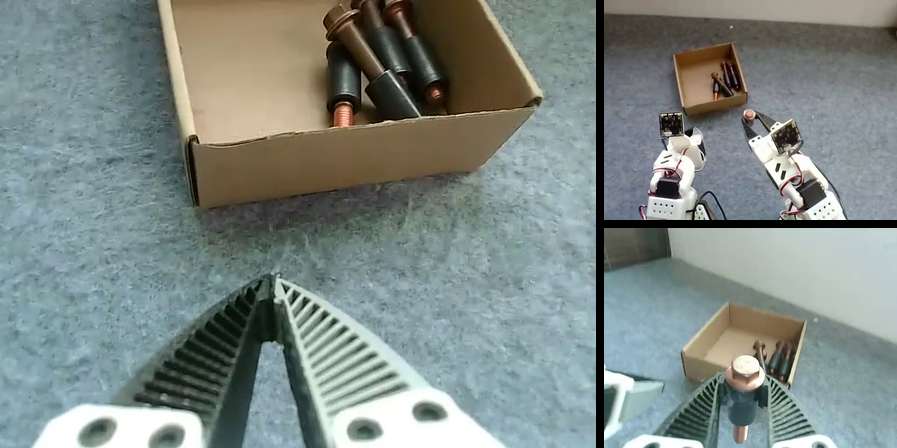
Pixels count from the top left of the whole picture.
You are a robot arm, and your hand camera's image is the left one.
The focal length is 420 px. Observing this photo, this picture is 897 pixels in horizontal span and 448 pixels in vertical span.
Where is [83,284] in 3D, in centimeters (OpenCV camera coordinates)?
(-8.6, 2.4, 16.9)

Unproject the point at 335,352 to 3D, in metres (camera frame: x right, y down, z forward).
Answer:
(0.008, 0.029, 0.096)

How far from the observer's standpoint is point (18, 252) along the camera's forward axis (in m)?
0.171

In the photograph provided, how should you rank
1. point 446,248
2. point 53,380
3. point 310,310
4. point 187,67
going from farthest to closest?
point 187,67
point 446,248
point 53,380
point 310,310

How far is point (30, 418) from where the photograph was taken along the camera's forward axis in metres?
0.146

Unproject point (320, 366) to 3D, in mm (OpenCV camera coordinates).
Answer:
(5, 31, 92)

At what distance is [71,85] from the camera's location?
0.212 meters

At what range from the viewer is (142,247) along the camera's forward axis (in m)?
0.180

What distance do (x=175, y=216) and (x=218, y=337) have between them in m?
0.098

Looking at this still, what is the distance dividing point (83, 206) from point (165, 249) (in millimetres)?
42

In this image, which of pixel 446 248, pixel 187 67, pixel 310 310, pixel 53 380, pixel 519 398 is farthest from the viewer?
pixel 187 67

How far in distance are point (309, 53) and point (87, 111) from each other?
12.2cm

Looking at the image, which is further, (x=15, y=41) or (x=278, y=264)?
(x=15, y=41)

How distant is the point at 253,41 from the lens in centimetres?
23.9

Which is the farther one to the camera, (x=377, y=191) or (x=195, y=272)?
(x=377, y=191)

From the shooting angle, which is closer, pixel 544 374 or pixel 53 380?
pixel 53 380

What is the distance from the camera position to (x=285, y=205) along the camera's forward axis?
7.82 inches

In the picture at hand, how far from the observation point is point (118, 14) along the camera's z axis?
238mm

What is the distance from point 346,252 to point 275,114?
82 millimetres

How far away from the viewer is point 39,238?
0.573ft

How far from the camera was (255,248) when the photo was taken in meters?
0.187

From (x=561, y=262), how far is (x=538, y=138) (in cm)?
7.7

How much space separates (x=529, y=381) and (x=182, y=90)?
0.183 m
